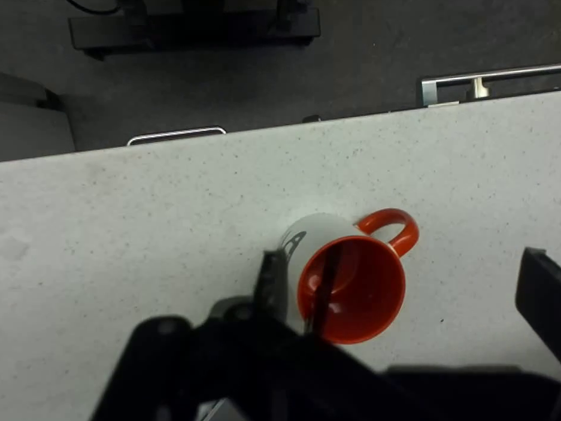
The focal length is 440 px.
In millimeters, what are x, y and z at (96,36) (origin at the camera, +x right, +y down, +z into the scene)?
(-455, -435, 1141)

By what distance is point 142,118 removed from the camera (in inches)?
49.23

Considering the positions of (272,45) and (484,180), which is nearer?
(484,180)

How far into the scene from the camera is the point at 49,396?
0.393 m

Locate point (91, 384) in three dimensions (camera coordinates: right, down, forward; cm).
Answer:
(-16.3, 15.2, 39.8)

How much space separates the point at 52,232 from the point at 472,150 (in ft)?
1.271

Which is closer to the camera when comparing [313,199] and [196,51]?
[313,199]

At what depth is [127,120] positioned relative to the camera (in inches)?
49.06

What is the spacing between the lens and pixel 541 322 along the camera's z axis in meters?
0.138

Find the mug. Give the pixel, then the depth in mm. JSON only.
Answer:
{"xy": [320, 228], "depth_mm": 356}

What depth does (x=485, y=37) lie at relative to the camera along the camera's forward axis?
1.343 metres

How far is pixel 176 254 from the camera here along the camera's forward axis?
1.292 ft

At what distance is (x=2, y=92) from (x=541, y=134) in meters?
0.911

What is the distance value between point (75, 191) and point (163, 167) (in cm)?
7.2

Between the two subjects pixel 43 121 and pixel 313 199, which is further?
pixel 43 121

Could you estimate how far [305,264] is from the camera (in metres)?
0.313

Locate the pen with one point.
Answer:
[324,293]

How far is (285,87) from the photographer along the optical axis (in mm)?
1286

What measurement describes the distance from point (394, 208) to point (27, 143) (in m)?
0.827
